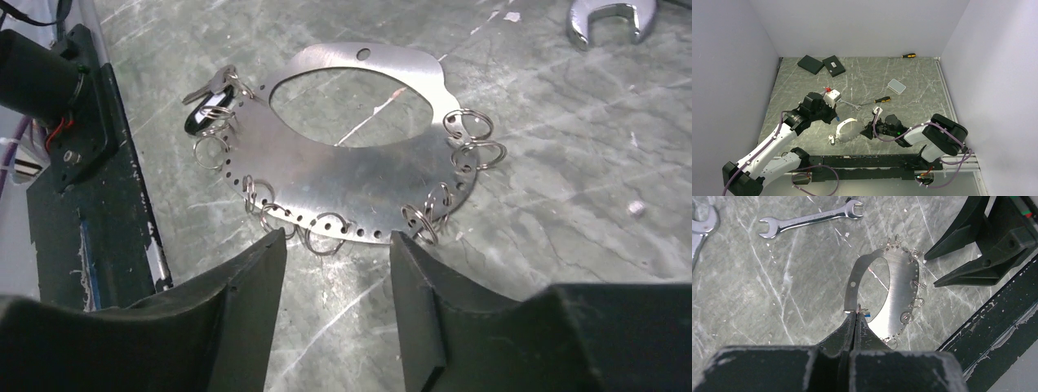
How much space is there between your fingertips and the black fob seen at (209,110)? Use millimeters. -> 170 millimeters
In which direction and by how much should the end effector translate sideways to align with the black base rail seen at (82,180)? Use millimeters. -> left by 225 millimeters
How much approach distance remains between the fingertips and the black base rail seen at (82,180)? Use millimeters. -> 119 millimeters
